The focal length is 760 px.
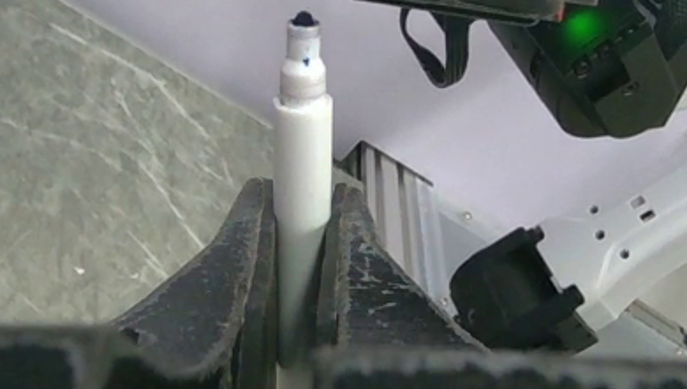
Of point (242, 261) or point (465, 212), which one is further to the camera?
point (465, 212)

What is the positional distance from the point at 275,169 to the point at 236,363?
1.99 inches

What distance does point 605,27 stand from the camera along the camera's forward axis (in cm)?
27.2

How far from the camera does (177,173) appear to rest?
1.859 feet

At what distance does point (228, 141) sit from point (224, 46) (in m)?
0.12

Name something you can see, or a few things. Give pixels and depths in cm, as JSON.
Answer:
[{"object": "slim white-barrelled plastic pen", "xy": [300, 150], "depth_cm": 11.2}]

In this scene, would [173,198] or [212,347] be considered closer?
[212,347]

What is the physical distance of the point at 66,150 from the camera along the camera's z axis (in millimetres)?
511

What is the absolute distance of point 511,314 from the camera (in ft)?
1.56

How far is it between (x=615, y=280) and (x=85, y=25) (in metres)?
0.45

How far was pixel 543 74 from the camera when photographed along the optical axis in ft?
0.96

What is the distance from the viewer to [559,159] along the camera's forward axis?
2.604 ft

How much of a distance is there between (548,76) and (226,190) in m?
0.35

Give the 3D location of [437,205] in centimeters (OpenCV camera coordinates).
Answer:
(9.7, 0.9, 79.2)

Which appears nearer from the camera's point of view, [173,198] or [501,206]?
[173,198]

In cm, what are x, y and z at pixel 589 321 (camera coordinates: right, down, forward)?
(14.9, 7.6, 46.9)

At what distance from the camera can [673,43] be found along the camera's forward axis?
286mm

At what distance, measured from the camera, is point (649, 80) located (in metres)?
0.28
